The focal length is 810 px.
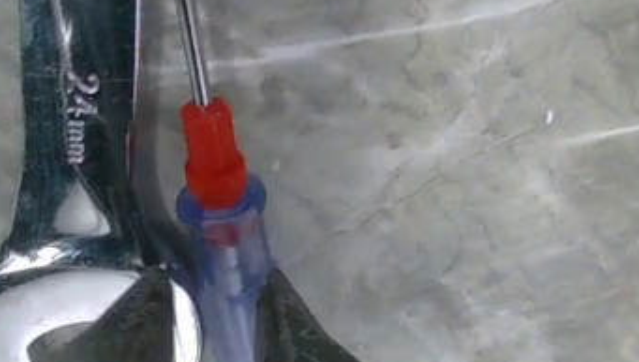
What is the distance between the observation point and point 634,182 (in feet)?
0.535

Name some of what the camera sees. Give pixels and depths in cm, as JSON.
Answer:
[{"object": "blue screwdriver", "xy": [225, 274], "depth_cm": 15.0}, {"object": "desk", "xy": [581, 199], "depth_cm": 16.4}, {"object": "wrench", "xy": [74, 87], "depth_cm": 12.7}]

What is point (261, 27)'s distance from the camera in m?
0.133

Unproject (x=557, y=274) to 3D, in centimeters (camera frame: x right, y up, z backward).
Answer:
(4.9, -2.0, -17.5)

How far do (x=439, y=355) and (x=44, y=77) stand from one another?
0.107 meters

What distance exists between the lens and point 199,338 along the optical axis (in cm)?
16.3

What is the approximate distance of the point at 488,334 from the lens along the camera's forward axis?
0.599 feet

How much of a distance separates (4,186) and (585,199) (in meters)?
0.111

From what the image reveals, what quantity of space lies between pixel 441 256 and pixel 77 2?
0.288 ft

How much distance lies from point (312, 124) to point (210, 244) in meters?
0.028

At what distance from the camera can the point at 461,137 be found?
15.1cm

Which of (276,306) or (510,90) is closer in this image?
(276,306)

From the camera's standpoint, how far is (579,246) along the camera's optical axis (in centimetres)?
17.1

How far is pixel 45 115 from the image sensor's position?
129mm

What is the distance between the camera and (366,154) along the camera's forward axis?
0.493ft

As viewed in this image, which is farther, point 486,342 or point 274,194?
point 486,342

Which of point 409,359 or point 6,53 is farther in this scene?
point 409,359

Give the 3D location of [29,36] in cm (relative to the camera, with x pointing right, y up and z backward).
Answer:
(-4.5, 2.2, -12.2)
